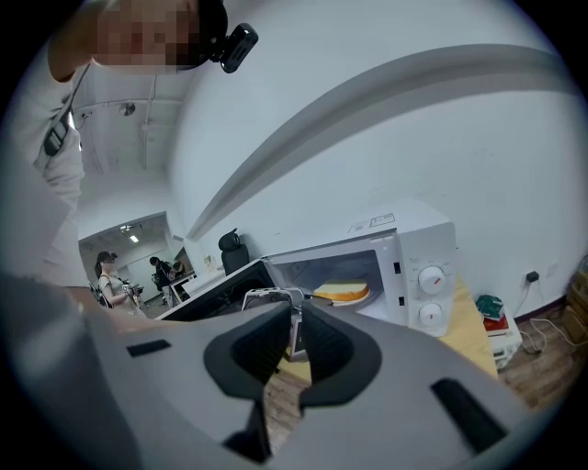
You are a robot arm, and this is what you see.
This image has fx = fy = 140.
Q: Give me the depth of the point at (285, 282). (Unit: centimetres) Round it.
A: approximately 42 cm
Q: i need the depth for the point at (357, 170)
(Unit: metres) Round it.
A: approximately 0.60 m
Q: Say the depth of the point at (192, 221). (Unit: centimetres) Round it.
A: approximately 174 cm
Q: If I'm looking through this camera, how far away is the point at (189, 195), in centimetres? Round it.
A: approximately 155 cm
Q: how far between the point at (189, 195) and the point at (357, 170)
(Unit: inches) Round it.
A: approximately 77 in
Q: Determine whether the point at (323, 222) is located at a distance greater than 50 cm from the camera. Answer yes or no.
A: yes
